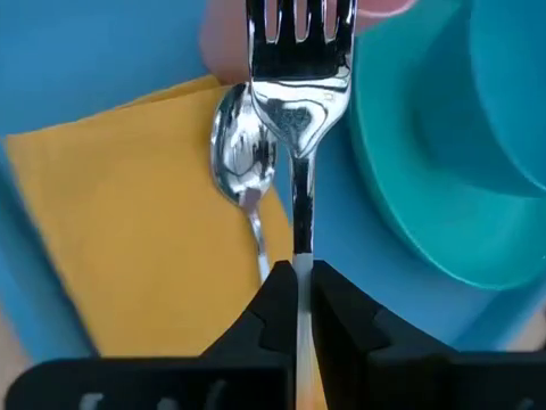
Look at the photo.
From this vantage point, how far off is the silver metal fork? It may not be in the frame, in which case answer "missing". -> 9.1 centimeters
